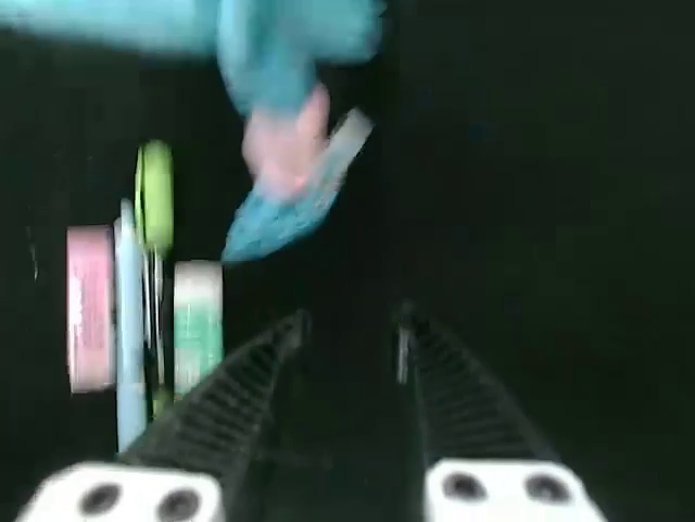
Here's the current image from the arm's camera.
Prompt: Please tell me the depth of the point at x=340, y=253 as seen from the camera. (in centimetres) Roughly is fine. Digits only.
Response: 22

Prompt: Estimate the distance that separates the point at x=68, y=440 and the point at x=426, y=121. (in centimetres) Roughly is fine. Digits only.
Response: 21

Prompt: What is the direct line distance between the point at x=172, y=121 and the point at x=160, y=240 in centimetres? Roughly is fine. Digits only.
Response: 6

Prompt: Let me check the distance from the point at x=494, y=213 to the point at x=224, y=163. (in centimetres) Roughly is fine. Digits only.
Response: 13

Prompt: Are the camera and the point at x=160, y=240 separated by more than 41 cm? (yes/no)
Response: No

